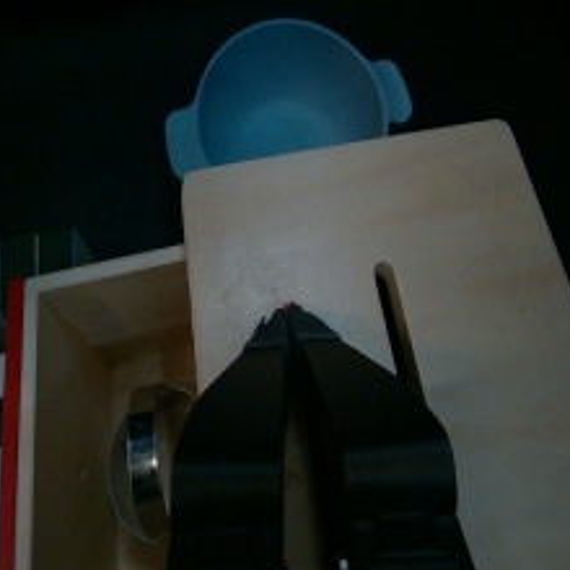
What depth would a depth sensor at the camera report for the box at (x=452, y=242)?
0.156 meters
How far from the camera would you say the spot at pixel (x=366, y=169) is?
0.162 meters
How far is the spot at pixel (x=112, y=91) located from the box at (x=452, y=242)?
0.256 meters
